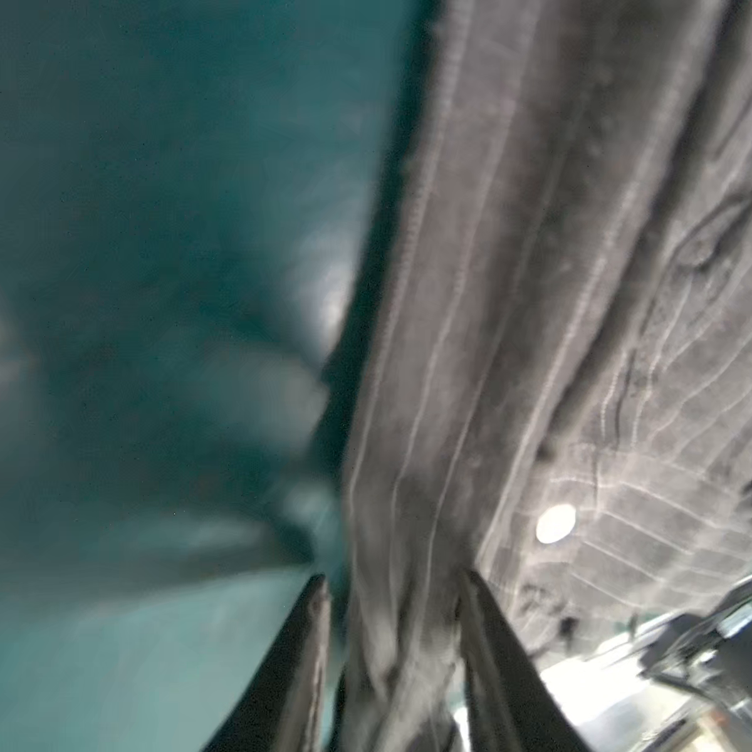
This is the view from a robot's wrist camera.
Prompt: In this wrist-cam shot, is the white button right of the fingers? Write 1 for yes and 0 for no.
Response: 1

Prompt: how far ahead of the gripper tips is the white button along its axis
Response: 0.9 in

Prompt: How far must the arm move sideways so the gripper is aligned with the striped cloth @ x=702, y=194?
Response: 2.4 in to the right

